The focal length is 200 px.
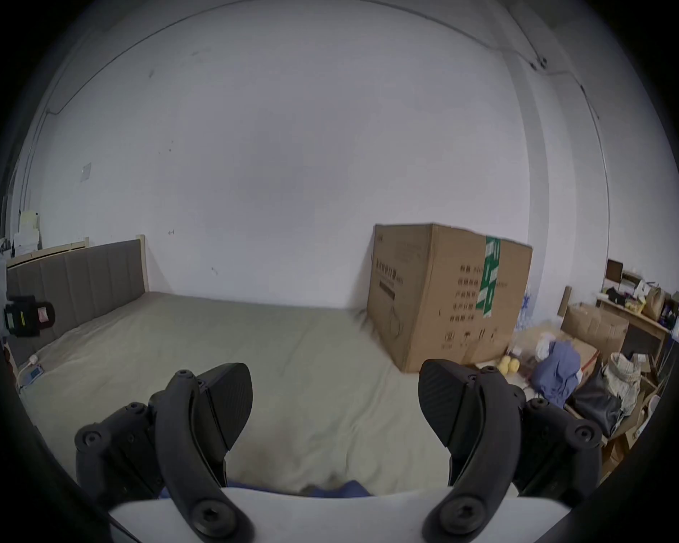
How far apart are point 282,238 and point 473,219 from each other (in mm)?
1247

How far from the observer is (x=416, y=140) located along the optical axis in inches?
40.65

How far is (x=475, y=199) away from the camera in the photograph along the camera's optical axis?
1.146 m

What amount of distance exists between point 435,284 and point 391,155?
859 mm

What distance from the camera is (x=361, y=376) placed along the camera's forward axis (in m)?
0.606

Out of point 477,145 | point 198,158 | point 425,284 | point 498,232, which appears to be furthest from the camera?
point 498,232

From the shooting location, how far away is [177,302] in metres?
0.941

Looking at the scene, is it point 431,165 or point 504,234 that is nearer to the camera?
point 431,165

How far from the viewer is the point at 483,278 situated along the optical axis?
58.5 centimetres

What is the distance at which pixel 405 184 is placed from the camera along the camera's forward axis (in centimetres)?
109.1

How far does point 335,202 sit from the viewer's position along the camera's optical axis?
1.083 meters

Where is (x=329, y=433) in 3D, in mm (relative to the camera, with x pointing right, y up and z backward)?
(-23, -378, -383)

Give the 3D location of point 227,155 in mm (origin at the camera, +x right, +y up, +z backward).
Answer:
(-652, 676, -952)

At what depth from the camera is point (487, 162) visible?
1091 millimetres

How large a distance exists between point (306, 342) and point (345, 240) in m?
0.598

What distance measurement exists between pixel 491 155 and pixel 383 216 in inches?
40.99

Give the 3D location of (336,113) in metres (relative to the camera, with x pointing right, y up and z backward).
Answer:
(-0.019, 0.916, -0.962)

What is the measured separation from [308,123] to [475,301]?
1204 mm

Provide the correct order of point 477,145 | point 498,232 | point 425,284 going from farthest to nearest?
point 498,232 → point 477,145 → point 425,284

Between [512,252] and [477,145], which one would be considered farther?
[477,145]

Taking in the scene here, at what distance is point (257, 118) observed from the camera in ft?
3.016

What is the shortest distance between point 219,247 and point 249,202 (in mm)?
315

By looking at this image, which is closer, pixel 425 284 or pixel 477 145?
pixel 425 284
